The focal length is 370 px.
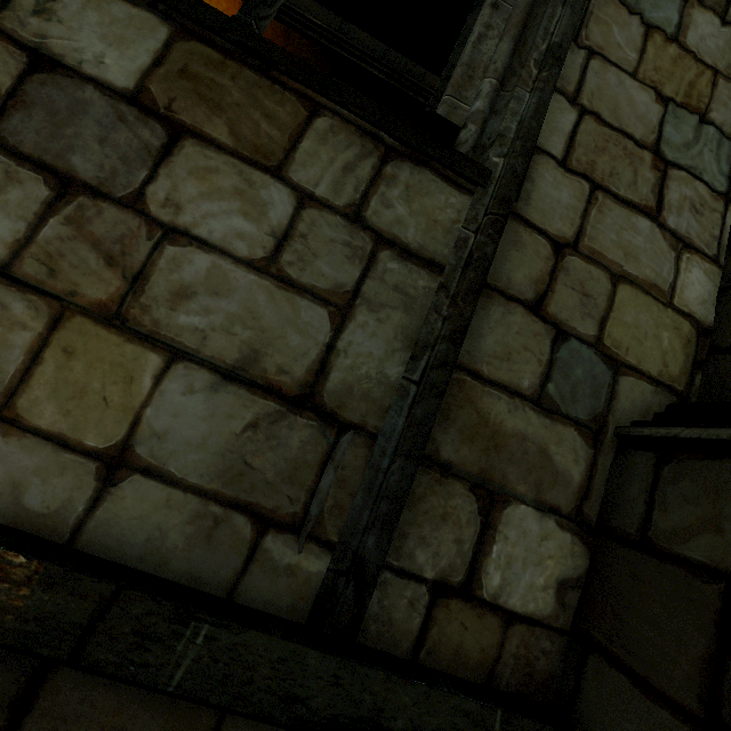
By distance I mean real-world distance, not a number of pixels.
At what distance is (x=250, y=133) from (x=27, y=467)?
1258 mm

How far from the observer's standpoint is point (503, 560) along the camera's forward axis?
1.28m

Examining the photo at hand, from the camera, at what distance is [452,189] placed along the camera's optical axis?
1453 mm

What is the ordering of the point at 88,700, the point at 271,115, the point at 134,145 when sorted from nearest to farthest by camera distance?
the point at 88,700
the point at 134,145
the point at 271,115

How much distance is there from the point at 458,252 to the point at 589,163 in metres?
0.83

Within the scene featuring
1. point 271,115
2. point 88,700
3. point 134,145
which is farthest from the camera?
point 271,115

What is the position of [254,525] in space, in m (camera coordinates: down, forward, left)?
(0.49, 1.12, 0.34)

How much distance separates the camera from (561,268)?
5.00 feet

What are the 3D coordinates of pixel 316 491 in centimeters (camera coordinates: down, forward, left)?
(41, 119, 16)

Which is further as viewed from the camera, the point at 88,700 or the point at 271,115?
the point at 271,115

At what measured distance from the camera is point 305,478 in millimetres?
1176

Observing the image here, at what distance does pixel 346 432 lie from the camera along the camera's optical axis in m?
1.23

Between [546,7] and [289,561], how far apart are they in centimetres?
261

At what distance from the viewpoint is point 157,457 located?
109cm

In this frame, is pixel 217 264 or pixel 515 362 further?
pixel 515 362

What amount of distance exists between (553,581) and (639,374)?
2.96ft

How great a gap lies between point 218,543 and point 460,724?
88 cm

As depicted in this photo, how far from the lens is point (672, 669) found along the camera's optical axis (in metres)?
1.00

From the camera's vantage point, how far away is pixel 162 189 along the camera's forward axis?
1198mm

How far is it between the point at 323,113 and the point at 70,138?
837 millimetres

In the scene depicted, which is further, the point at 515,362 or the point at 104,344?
the point at 515,362

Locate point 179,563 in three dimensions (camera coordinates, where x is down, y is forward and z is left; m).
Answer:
(0.58, 1.06, 0.54)

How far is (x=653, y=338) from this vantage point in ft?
5.20
